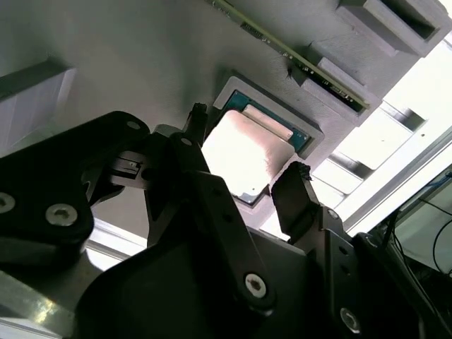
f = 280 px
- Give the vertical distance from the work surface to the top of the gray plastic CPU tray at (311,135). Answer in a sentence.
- It reaches 1.6 centimetres.
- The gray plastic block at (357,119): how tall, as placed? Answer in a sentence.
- It's 2.9 centimetres tall.
